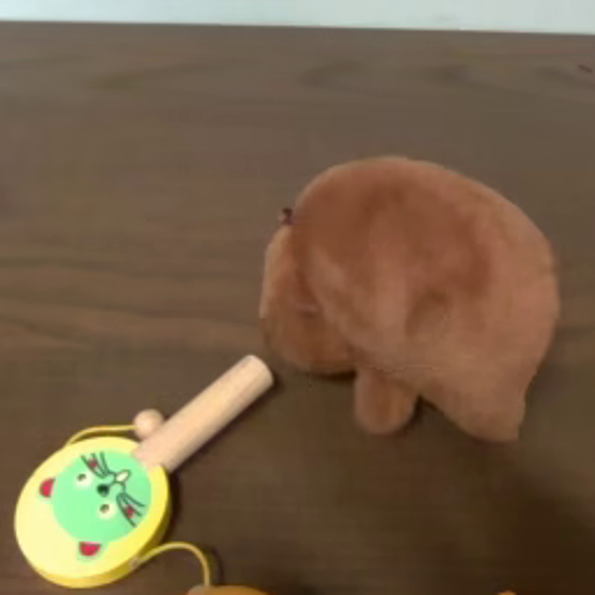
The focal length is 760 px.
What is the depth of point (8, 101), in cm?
48.7
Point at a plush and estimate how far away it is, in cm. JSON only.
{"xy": [412, 287], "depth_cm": 24.5}
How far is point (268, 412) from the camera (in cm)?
28.5
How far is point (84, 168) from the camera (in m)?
0.42
